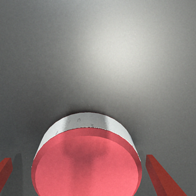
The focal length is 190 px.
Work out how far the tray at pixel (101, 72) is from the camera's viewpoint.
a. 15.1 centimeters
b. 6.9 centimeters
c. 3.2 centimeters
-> a. 15.1 centimeters
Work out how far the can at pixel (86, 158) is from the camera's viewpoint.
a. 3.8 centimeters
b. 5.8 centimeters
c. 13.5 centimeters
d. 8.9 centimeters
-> c. 13.5 centimeters
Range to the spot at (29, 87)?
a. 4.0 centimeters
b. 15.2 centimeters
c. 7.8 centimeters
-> b. 15.2 centimeters
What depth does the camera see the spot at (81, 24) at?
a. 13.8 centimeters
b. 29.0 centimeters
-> a. 13.8 centimeters
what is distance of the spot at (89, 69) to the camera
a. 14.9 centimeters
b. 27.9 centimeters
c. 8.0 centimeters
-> a. 14.9 centimeters
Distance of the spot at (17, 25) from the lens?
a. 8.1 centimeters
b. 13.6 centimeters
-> b. 13.6 centimeters
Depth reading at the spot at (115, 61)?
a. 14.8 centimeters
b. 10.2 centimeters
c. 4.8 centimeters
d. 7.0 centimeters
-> a. 14.8 centimeters
